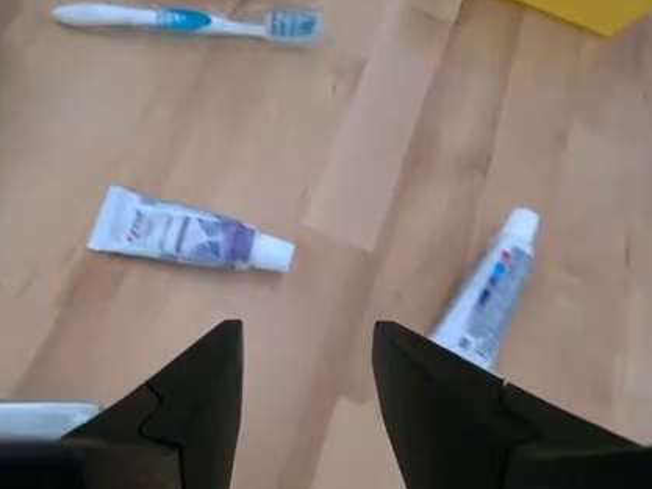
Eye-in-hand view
straight-line distance pixel [35, 347] to pixel [388, 107] (inches) = 9
farther item, pixel [557, 7] vs pixel [555, 205] = pixel [557, 7]
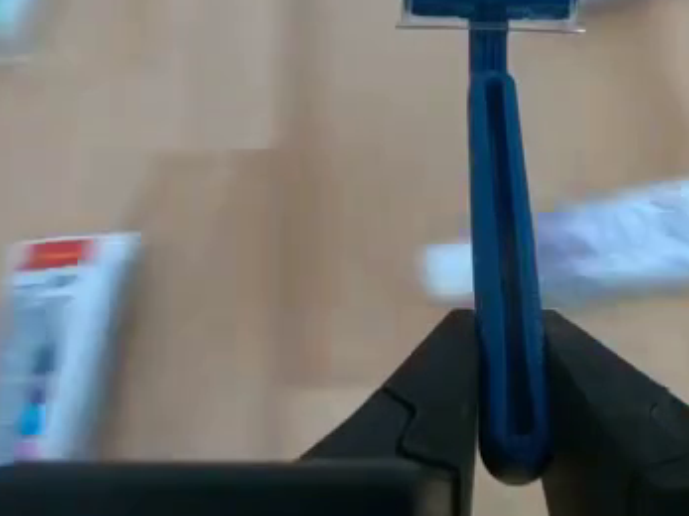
straight-line distance pixel [624, 211] to pixel [195, 316] (inches) = 5
farther item, pixel [684, 133] vs pixel [469, 397] = pixel [684, 133]
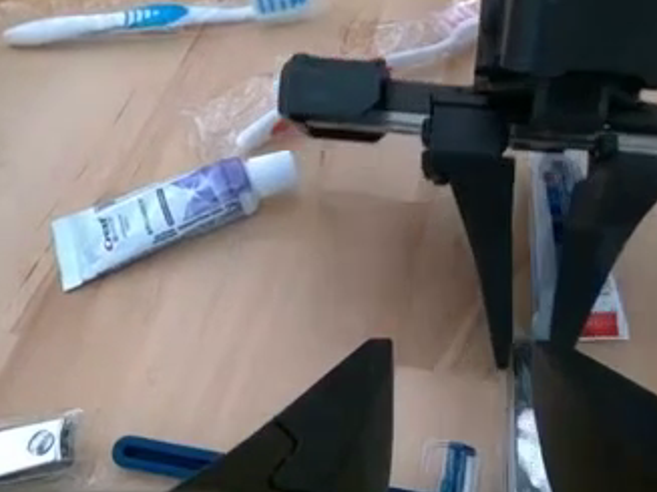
straight-line distance pixel [57, 201] to pixel [177, 452] (inches) = 5
farther item, pixel [177, 452] vs pixel [272, 157] = pixel [272, 157]
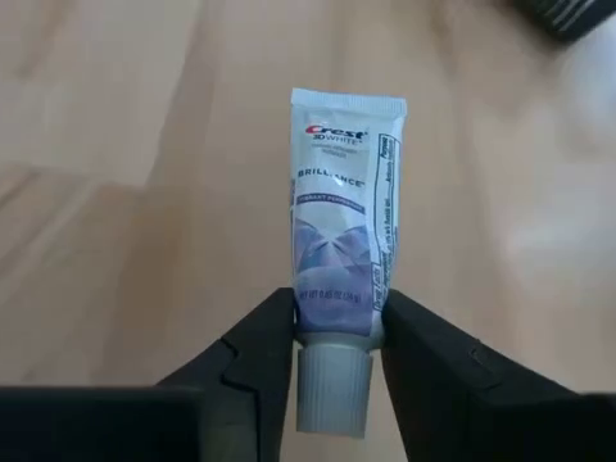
straight-line distance pixel [439, 216] to pixel [238, 118] (inches) = 4
farther item, pixel [238, 118] vs pixel [81, 289] = pixel [238, 118]
